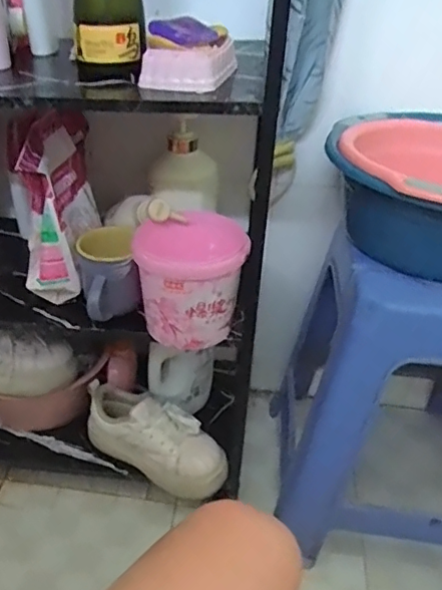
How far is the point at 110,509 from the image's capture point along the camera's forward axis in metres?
0.888

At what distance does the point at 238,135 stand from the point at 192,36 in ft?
0.813

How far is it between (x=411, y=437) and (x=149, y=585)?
29.69 inches

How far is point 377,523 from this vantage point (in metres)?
0.799

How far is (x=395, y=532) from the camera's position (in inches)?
31.38

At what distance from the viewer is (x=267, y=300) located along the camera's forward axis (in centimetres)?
105.9

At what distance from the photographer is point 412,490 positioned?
3.139 ft

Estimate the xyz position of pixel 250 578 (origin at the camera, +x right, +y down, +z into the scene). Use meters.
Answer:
(0.022, 0.211, 0.413)

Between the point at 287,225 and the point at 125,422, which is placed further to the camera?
the point at 287,225

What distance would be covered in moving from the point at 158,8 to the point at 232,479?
65.5 cm

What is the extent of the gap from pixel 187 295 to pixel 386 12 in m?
0.474

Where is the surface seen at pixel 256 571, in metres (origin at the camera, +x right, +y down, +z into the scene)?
(0.026, 0.208, 0.417)

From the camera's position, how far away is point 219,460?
844 millimetres

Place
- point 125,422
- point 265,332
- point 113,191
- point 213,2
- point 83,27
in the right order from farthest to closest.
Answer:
point 265,332, point 113,191, point 125,422, point 213,2, point 83,27

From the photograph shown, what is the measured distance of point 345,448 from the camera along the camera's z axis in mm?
746

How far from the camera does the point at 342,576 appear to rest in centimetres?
83.7

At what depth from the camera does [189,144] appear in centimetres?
83.0

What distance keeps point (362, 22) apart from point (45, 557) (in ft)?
2.917

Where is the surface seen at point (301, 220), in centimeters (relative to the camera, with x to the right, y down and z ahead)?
(13.1, -12.2, 95.8)

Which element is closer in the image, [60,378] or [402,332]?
[402,332]

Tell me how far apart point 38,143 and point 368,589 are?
2.559 feet

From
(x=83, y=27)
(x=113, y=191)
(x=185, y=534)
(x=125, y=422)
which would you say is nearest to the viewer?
(x=185, y=534)

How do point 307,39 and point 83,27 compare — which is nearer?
point 83,27
